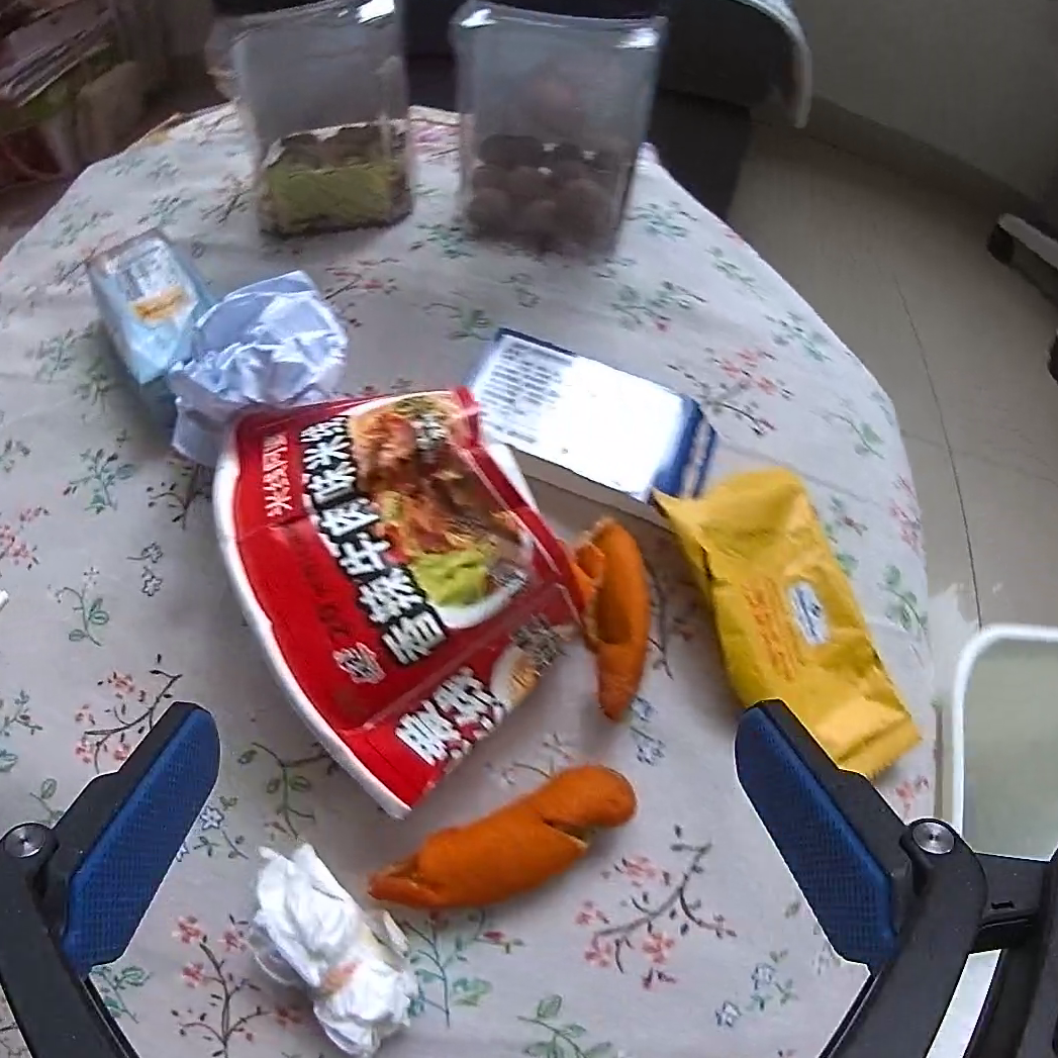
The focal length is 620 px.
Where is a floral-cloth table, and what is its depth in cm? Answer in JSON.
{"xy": [92, 527], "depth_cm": 23.7}
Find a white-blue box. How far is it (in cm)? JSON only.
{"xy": [587, 416], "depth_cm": 24.0}
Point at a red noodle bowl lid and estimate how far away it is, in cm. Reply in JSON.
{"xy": [395, 588], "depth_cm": 16.5}
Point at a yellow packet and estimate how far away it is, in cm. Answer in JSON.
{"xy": [789, 618], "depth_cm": 21.0}
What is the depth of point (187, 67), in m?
0.96
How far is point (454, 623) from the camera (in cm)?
16.5
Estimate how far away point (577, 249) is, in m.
0.31
